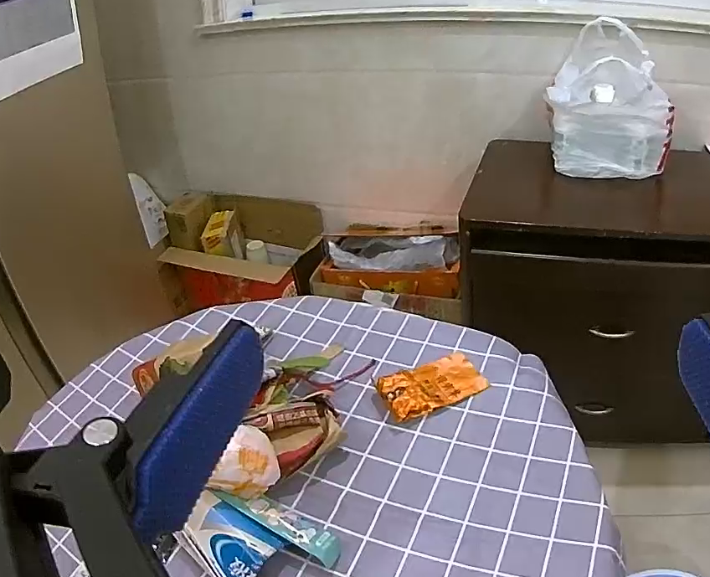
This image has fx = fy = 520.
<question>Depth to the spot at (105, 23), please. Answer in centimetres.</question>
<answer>142.9</answer>
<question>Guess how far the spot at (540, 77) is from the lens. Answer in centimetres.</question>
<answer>104.3</answer>
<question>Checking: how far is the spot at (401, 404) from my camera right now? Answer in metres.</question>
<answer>0.454</answer>
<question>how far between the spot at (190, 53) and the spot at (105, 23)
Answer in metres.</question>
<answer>0.410</answer>
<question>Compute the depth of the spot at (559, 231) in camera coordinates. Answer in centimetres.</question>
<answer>81.0</answer>
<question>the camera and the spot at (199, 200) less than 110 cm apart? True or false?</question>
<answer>false</answer>
